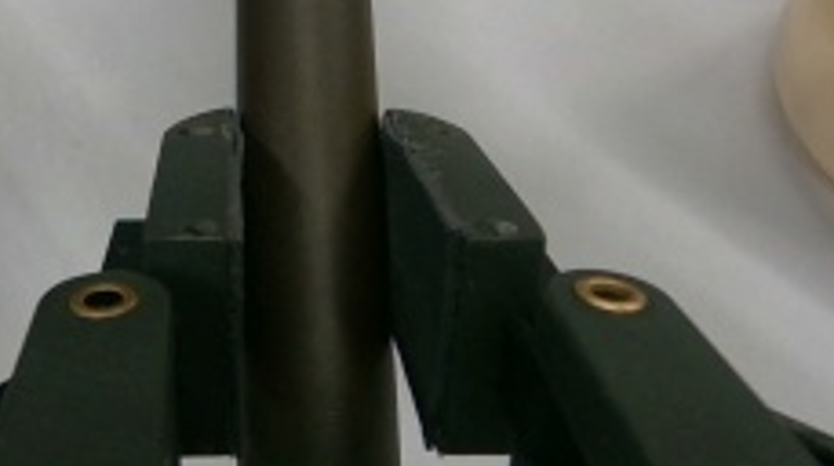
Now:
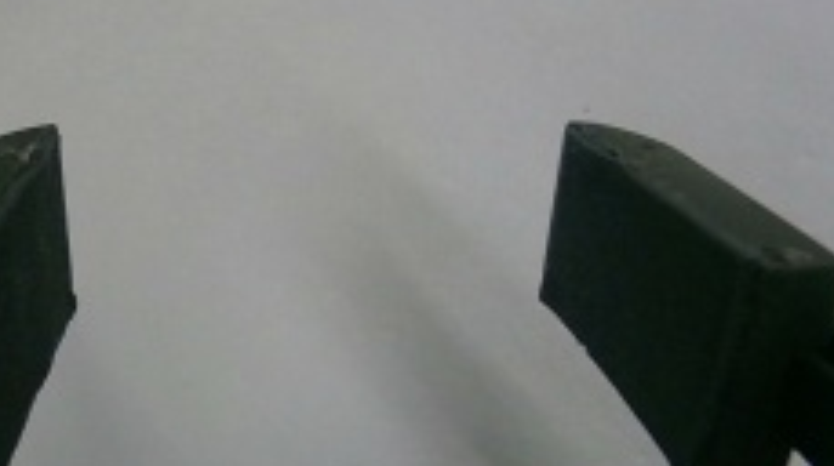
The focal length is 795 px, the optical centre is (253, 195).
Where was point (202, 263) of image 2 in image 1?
out of view
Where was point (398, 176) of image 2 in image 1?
out of view
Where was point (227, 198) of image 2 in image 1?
out of view
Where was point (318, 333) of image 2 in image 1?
out of view
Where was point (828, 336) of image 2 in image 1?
on the gripper
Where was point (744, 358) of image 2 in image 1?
on the gripper
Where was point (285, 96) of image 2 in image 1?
out of view
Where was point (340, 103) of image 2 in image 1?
out of view
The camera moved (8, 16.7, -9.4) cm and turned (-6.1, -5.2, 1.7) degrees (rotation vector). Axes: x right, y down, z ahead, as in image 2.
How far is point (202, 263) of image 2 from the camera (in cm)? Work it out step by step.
In image 1: out of view, so can't triangulate
Depth ≈ 17.3 cm
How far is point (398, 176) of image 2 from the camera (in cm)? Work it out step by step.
In image 1: out of view, so can't triangulate
Depth ≈ 17.0 cm
